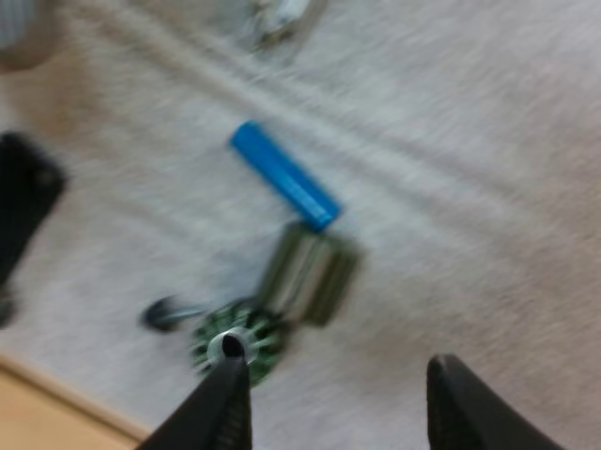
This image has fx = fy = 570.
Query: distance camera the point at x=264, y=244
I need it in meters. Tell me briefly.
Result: Estimated at 0.299 m.
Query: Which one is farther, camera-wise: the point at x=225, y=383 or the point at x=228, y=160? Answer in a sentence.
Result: The point at x=228, y=160 is further.
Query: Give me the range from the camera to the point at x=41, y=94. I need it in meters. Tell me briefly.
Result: Around 0.307 m.
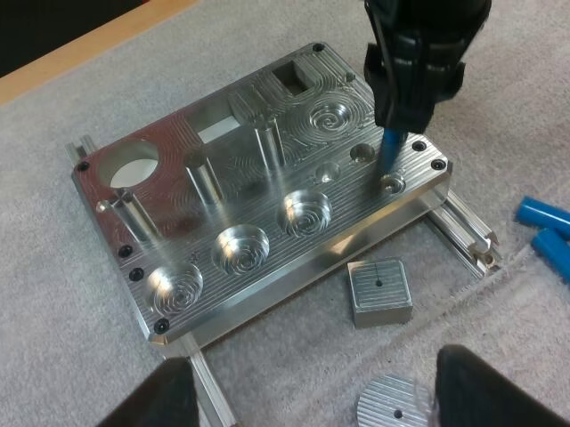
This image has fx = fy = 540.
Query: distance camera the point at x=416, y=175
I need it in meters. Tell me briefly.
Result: Estimated at 0.389 m.
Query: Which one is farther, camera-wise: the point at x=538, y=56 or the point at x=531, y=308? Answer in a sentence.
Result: The point at x=538, y=56 is further.
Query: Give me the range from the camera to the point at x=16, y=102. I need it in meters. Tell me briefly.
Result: Around 0.575 m.
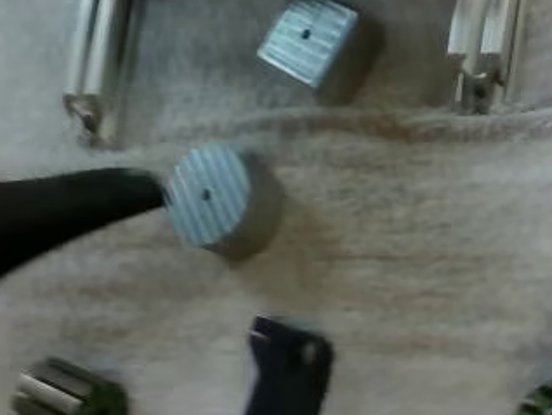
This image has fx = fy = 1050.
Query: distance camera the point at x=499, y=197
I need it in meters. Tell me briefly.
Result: Estimated at 0.448 m.
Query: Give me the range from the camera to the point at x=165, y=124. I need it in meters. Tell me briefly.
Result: Around 0.561 m.
